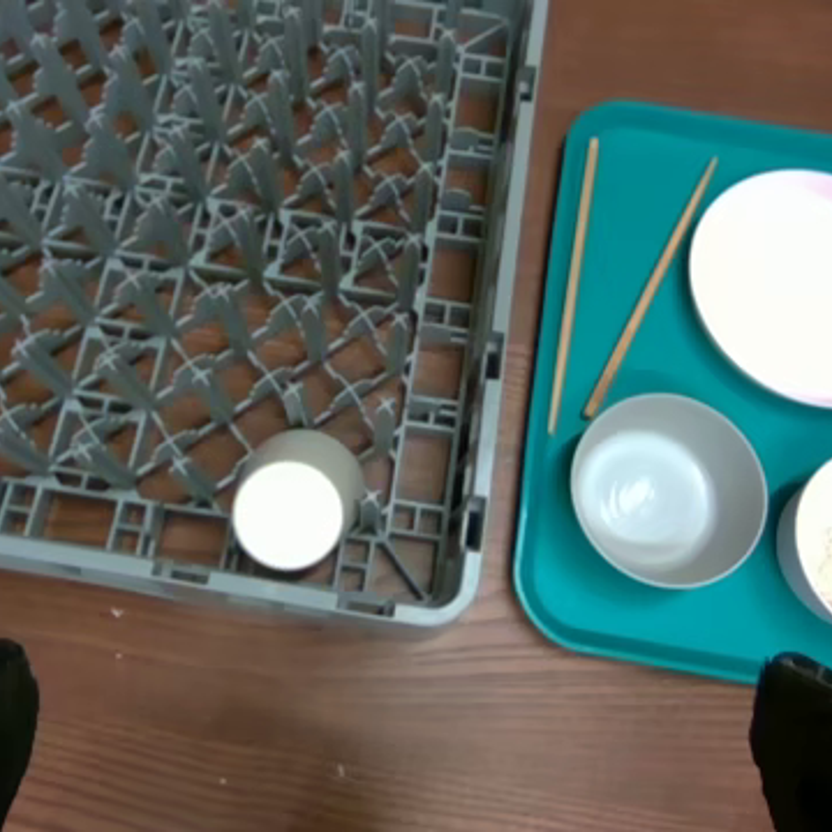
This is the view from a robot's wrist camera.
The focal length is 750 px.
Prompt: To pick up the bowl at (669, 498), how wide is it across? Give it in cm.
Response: 11.7 cm

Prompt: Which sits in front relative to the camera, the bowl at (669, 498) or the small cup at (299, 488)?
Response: the small cup

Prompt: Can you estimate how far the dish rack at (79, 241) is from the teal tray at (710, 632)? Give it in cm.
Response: 50.0 cm

